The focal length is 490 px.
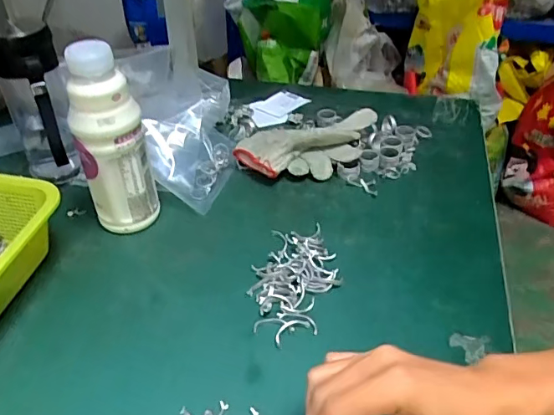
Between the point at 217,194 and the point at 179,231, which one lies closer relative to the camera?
the point at 179,231

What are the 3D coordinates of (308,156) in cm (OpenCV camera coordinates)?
(3.9, -6.4, 61.4)

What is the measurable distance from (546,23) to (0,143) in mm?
1548

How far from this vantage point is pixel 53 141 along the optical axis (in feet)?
1.839

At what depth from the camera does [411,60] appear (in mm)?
1650

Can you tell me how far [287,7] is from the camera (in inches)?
61.15

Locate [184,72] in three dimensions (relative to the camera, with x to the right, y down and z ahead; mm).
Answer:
(-134, -196, 713)

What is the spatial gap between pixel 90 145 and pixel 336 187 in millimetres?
285

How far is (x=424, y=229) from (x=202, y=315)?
25.7 centimetres

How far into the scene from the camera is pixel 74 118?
448 millimetres

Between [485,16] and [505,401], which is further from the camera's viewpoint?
[485,16]

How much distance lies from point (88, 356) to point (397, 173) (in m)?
0.409

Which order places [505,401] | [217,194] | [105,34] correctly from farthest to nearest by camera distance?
[105,34] → [217,194] → [505,401]

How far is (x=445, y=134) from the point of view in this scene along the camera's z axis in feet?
2.266

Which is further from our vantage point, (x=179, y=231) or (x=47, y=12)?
(x=47, y=12)

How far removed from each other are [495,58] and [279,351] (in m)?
1.297

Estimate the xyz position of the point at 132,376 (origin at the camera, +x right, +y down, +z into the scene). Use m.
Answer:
(-0.117, 0.137, 0.400)

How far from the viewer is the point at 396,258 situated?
501 mm

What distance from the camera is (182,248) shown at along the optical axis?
0.519 meters

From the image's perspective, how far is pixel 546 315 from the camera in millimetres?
1272

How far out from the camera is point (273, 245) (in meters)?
0.514

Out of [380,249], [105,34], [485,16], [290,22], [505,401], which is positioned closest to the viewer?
[505,401]
